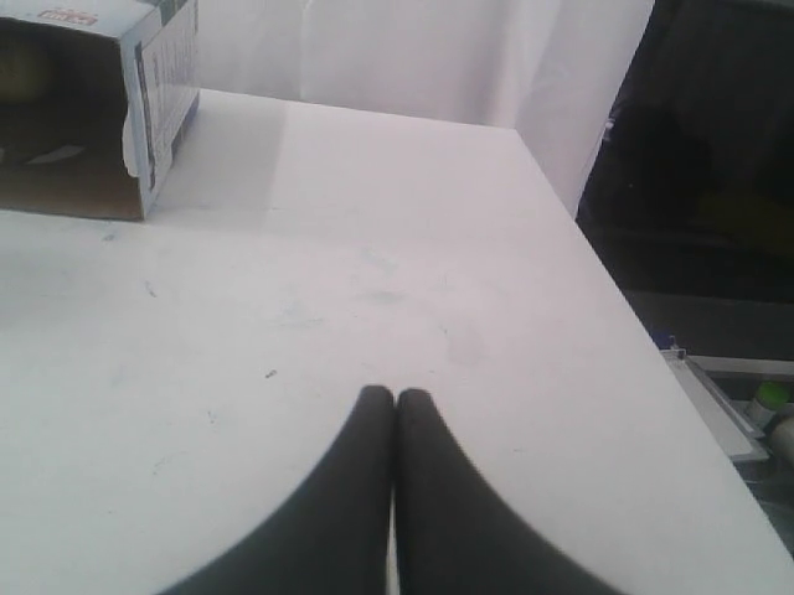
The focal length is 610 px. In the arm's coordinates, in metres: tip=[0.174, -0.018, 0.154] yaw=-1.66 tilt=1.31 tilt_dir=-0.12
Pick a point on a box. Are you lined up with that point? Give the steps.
Box: at (139, 87)
Going straight down, the gripper lands: below the picture
Offset right in the picture ≈ -0.170 m
Offset up in the picture ≈ 0.349 m
Picture right, in the arm's axes = (cos(yaw), sin(yaw)) = (cos(-1.66), sin(-1.66)) = (-0.089, -0.996)
Picture up, in the arm's axes = (-sin(yaw), cos(yaw)) = (0.996, -0.089)
Move = offset right * picture right + offset up * picture up = -0.170 * (-0.089, -0.996) + 0.349 * (0.996, -0.089) = (0.363, 0.138) m
Goal = tip + move = (0.174, -0.018) + (0.363, 0.138) = (0.537, 0.120) m
Length of the move = sqrt(0.363^2 + 0.138^2) = 0.388 m
Lined up (within 0.02 m)? 0.388 >= 0.02, so no
